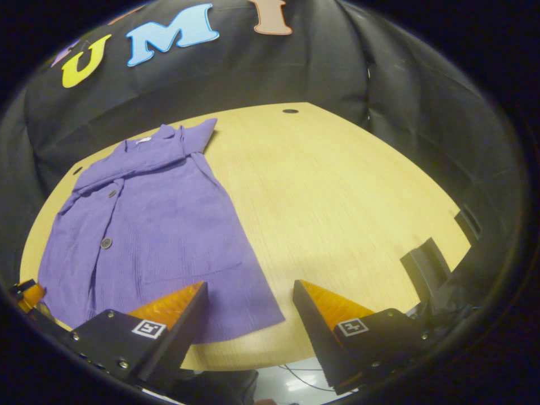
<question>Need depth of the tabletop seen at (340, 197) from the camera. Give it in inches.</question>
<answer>Somewhere near 9.1 inches.</answer>
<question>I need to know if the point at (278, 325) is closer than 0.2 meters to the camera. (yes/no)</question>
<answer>Yes</answer>
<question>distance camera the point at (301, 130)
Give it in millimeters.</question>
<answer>Roughly 407 millimeters from the viewpoint.</answer>
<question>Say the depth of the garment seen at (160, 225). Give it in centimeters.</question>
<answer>That's 19.0 centimeters.</answer>
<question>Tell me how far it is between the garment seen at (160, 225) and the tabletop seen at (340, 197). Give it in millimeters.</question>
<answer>roughly 236 millimeters</answer>
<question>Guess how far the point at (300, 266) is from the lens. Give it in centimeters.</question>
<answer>Maybe 16.2 centimeters.</answer>
